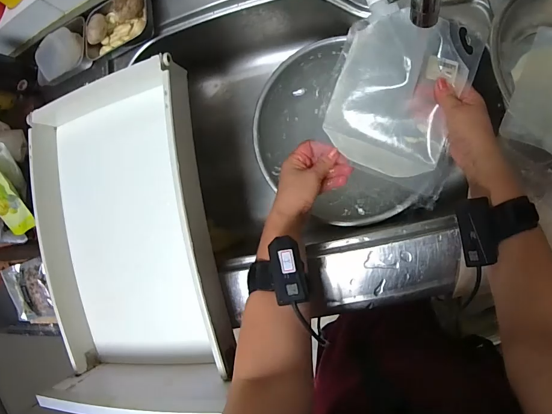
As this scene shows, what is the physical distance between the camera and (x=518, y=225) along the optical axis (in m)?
0.32

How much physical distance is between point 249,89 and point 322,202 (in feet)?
0.96

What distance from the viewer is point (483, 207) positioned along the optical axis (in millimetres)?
325

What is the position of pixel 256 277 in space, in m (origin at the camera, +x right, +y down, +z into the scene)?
(-0.024, 0.080, 0.422)

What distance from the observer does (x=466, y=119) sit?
1.204ft

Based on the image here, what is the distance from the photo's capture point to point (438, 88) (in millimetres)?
400

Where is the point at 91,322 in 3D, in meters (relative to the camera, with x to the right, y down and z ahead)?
(-0.355, 0.212, 0.612)

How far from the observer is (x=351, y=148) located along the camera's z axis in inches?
18.91

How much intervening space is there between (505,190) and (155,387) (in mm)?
552

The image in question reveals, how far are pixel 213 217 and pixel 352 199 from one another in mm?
304

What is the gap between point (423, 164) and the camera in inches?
17.47

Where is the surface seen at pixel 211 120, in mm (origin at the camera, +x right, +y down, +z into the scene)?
(-138, -174, 748)

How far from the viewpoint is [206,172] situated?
75.7 centimetres

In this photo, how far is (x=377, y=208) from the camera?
0.57 metres

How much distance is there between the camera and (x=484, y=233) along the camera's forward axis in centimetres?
31.9
